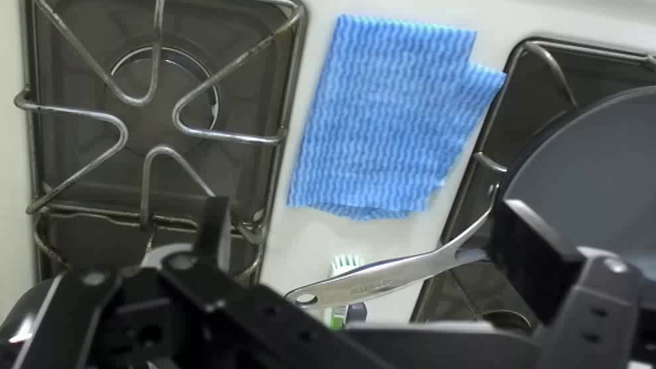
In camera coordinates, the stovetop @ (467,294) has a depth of 50cm.
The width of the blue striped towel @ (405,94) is 14cm.
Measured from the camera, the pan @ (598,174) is 40cm away.
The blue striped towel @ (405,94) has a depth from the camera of 40cm.
